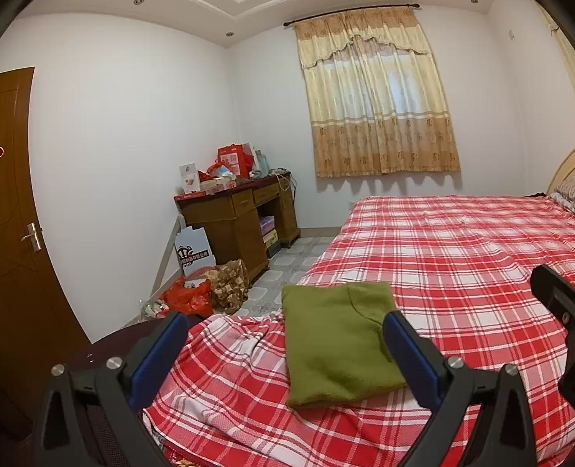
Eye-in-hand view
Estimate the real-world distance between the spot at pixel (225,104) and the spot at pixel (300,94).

Approximately 94.2 centimeters

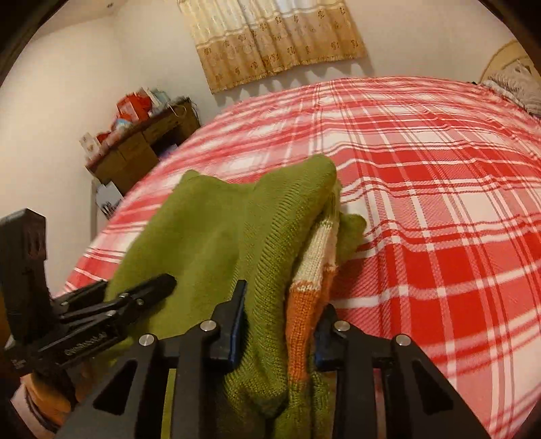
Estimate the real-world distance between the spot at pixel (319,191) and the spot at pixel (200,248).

Approximately 13.4 centimeters

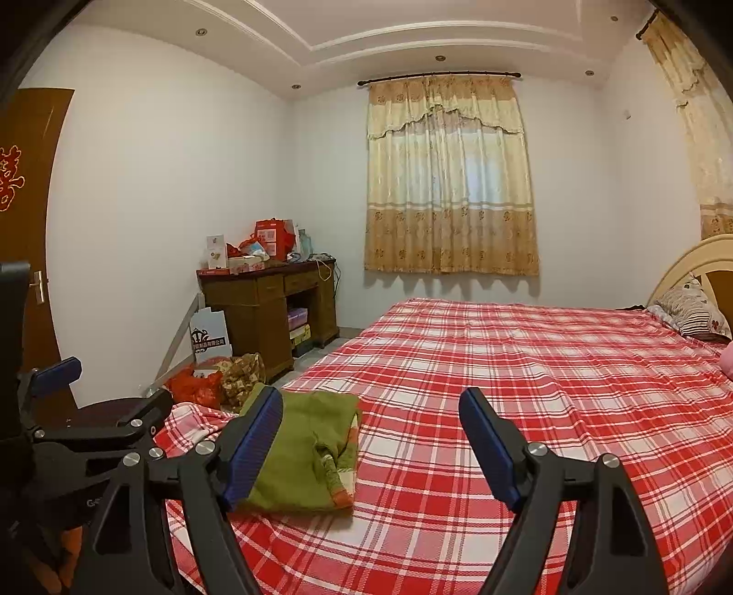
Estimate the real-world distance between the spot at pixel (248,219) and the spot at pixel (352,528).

Approximately 266.0 centimeters

